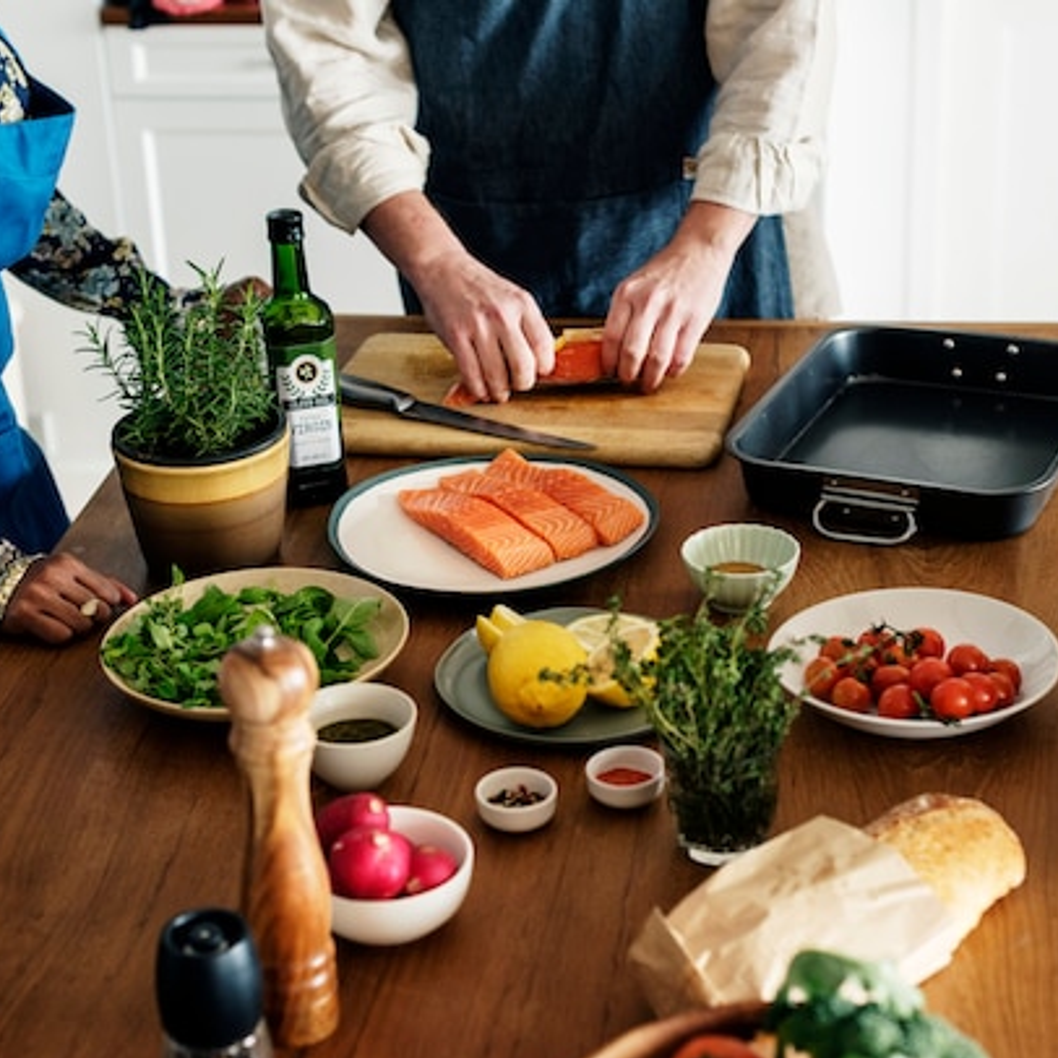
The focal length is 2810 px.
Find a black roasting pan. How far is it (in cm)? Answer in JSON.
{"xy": [921, 431], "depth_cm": 257.3}
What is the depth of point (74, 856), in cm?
199.5
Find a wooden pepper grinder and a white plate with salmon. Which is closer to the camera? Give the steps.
Wooden pepper grinder: pixel (282, 832), depth ≈ 177.0 cm
White plate with salmon: pixel (491, 525), depth ≈ 235.7 cm
Comparison: 177.0 < 235.7
Closer to the camera: wooden pepper grinder
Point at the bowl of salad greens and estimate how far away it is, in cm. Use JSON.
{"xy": [230, 613], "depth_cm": 221.8}
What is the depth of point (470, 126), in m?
2.926
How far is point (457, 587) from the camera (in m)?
2.312
